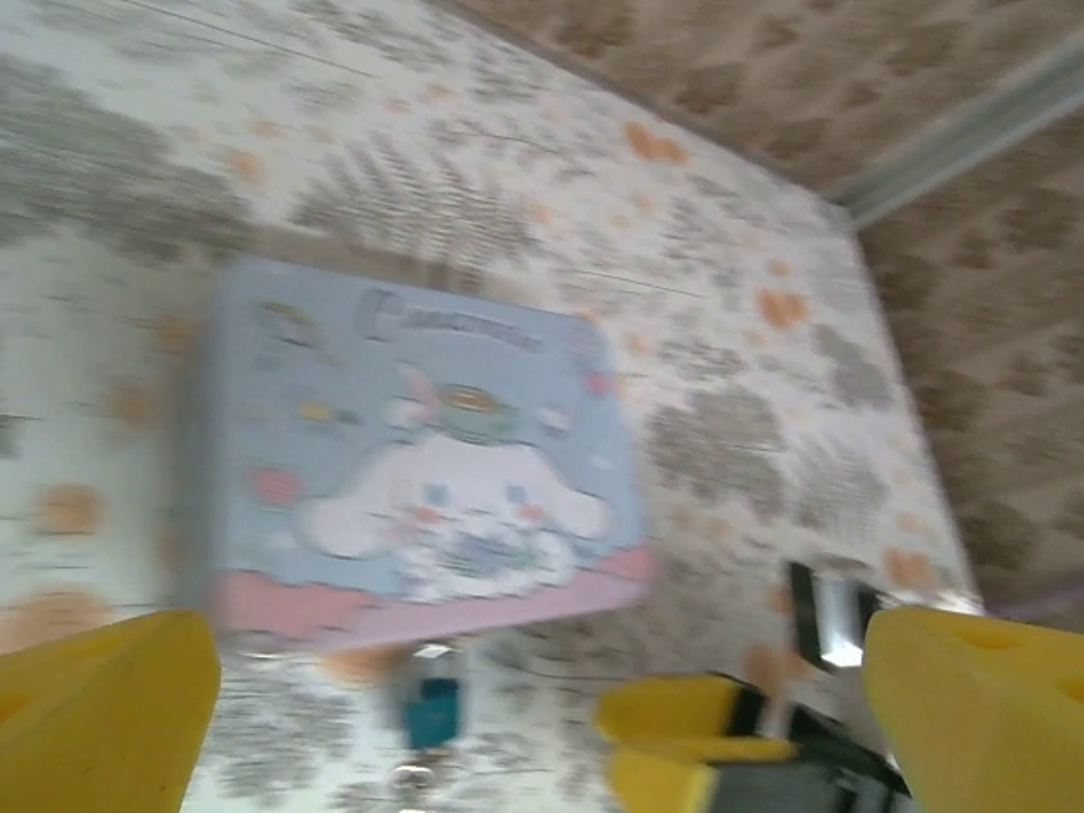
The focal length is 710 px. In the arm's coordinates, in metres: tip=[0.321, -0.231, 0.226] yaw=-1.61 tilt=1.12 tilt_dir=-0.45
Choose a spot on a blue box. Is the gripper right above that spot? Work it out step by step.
Blue box: pixel (420, 460)
Going straight down, the gripper lands at: (172, 724)
Error right in the picture ≈ 0.044 m
Error up in the picture ≈ 0.082 m
Picture right, in the arm's axes = (cos(yaw), sin(yaw)) = (cos(-1.61), sin(-1.61)) = (-0.039, -0.999)
Picture up, in the arm's axes = (-sin(yaw), cos(yaw)) = (0.999, -0.039)
Move = error right · picture right + error up · picture up = 0.044 · (-0.039, -0.999) + 0.082 · (0.999, -0.039) = (0.080, -0.047) m
New position = tip + move = (0.321, -0.231) + (0.080, -0.047) = (0.401, -0.278) m
Distance to move = √(0.080² + (-0.047)²) = 0.093 m
Lined up (within 0.02 m)? 0.093 ≥ 0.02, so no
